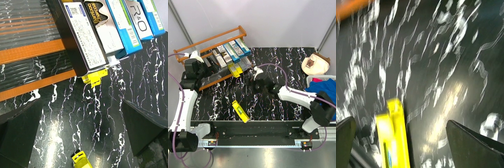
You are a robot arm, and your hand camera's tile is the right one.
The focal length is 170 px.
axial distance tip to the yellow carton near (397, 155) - 3.3 cm
